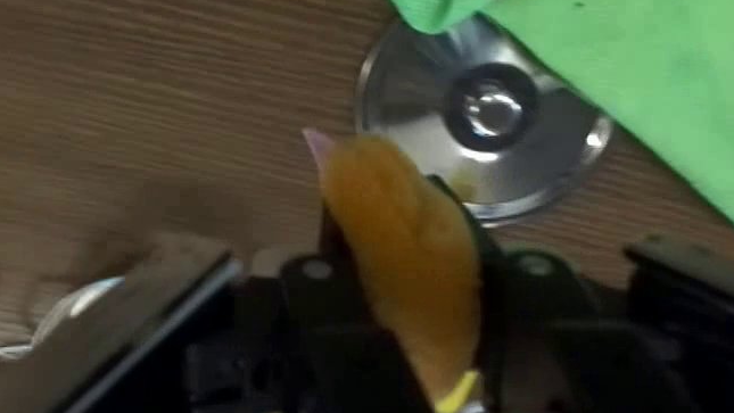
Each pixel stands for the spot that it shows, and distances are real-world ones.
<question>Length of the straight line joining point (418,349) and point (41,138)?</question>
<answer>My estimate is 28.1 centimetres.</answer>
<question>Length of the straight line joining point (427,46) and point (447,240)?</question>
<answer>My estimate is 19.1 centimetres.</answer>
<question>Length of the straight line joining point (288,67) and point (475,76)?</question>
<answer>My estimate is 7.3 centimetres.</answer>
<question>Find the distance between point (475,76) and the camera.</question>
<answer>The depth is 32.5 centimetres.</answer>
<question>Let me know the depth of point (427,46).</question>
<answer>32.2 centimetres from the camera.</answer>
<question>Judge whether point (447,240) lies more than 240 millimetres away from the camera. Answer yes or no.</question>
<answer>no</answer>
